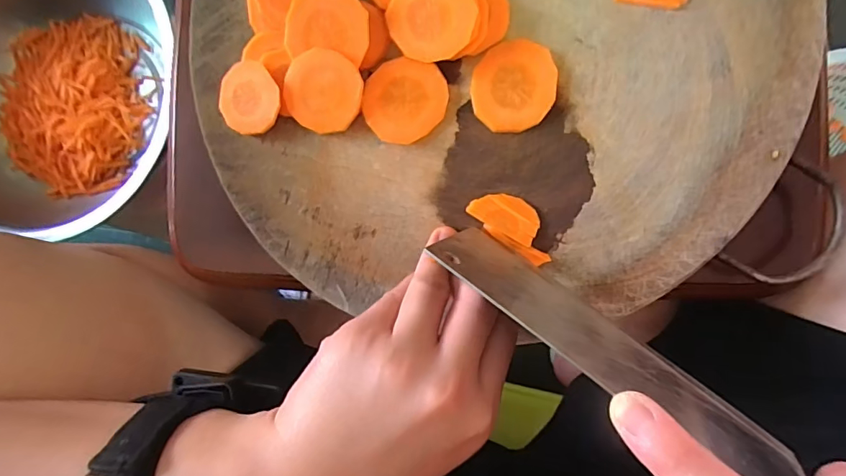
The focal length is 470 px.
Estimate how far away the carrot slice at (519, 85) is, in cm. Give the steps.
Edges: (514, 39), (514, 132)
Actual size ≈ 5.2 cm
Size in pixels = 132 − 39 = 93 px
Depth = focal length × actual size ÷ size in pixels = 470 × 5.2 ÷ 93 = 26.3 cm
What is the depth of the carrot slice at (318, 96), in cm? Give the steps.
Edges: (323, 48), (323, 134)
Actual size ≈ 4.8 cm
Size in pixels = 134 − 48 = 86 px
Depth = focal length × actual size ÷ size in pixels = 470 × 4.8 ÷ 86 = 26.2 cm
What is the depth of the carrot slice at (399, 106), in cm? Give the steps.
Edges: (362, 100), (448, 100)
Actual size ≈ 4.9 cm
Size in pixels = 448 − 362 = 86 px
Depth = focal length × actual size ÷ size in pixels = 470 × 4.9 ÷ 86 = 26.8 cm
